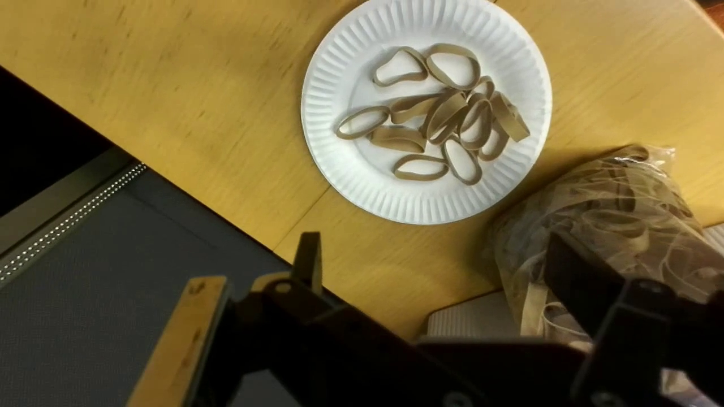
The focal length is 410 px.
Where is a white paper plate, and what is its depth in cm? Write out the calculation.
Location: (388, 24)
Edge pixels: (301, 112), (551, 112)
Size in pixels = 551 - 301 = 250 px
Actual size ≈ 22.8 cm
Distance from the camera = focal length × actual size / size in pixels = 410 × 22.8 / 250 = 37.4 cm
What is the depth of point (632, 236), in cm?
28.1
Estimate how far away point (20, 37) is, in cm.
43.4
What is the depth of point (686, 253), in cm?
26.7
